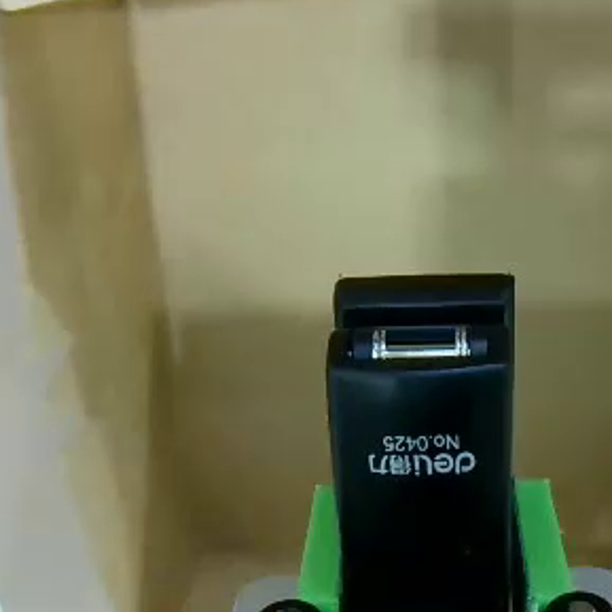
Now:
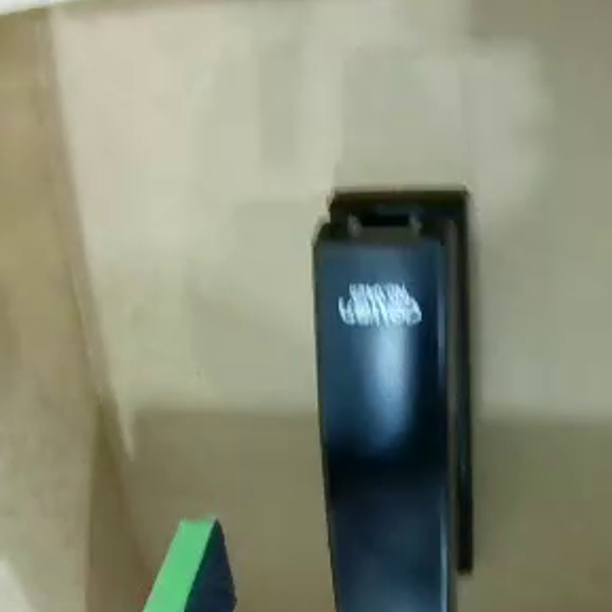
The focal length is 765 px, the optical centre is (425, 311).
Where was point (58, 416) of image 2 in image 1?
[130, 314]
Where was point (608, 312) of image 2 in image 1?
[548, 216]
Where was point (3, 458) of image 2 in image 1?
[95, 335]
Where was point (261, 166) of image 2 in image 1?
[290, 117]
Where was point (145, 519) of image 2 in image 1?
[186, 419]
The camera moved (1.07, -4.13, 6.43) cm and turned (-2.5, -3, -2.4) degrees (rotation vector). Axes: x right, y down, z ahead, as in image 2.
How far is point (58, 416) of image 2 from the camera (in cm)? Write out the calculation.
In image 1: (130, 314)
Lens distortion: too large to triangulate
Depth by eye ≈ 18.5 cm
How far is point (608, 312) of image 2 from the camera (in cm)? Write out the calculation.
In image 1: (548, 216)
Lens distortion: small
Corrected for the turn = (548, 216) rotated by (2.5, 3, 2.4) degrees = (595, 187)
Shift in y = 187 - 312 = -125 px
Pixels from centre = 187 - 311 = -124 px
Depth = (focal length · move down - pixels from centre · move ahead) / shift = (765 · (-4.13) - (-124) · 6.43) / (-125) = (-3159.45 - (-797.32)) / (-125) = -2362.13 / (-125) = 18.9 cm
